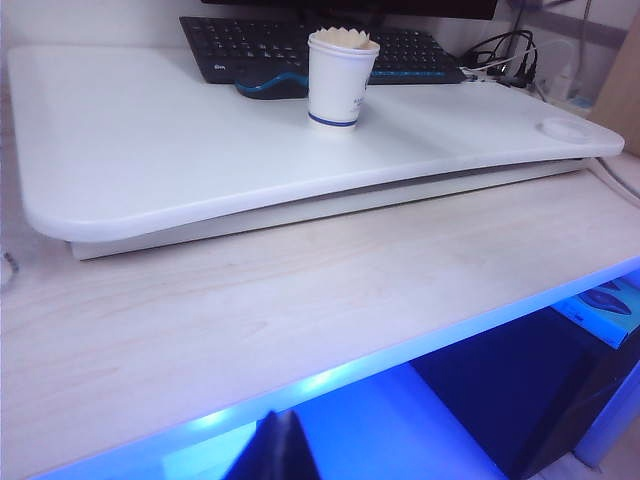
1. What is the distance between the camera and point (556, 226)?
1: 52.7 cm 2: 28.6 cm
1: 52.7 cm
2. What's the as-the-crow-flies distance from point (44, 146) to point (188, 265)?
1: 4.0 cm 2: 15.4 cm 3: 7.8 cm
2: 15.4 cm
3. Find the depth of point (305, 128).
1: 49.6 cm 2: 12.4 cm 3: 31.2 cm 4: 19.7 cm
1: 49.6 cm
